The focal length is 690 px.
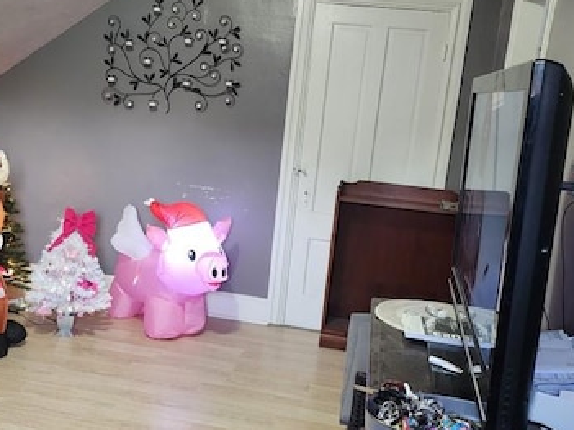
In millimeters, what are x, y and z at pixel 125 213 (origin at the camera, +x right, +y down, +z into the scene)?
(-882, -8, 3745)

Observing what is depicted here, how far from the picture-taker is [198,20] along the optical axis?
385cm

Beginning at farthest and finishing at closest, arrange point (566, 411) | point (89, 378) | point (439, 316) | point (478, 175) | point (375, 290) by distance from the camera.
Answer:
point (375, 290) > point (89, 378) > point (439, 316) > point (478, 175) > point (566, 411)

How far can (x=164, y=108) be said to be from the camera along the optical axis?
13.0ft

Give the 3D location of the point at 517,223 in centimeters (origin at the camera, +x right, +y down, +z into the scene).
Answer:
(33, 1, 102)

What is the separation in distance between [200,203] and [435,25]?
1629 mm

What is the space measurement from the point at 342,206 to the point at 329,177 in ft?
0.75

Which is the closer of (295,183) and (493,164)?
(493,164)

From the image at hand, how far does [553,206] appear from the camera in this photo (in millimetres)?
1016

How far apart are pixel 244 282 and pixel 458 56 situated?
1728mm

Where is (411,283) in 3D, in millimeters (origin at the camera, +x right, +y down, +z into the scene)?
(683, 380, 3828)

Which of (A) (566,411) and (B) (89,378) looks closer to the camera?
(A) (566,411)

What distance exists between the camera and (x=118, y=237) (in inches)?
146

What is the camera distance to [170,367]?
3.28 m

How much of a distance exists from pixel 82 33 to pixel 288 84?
1225 millimetres

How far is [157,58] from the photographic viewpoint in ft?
12.9

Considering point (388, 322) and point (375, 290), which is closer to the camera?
point (388, 322)

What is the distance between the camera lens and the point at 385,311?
6.70ft

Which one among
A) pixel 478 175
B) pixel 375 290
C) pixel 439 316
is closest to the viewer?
pixel 478 175

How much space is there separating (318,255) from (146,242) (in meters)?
0.98

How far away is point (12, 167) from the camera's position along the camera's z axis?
416 cm

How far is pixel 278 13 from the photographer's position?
150 inches

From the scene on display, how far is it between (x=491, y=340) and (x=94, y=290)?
8.72 feet
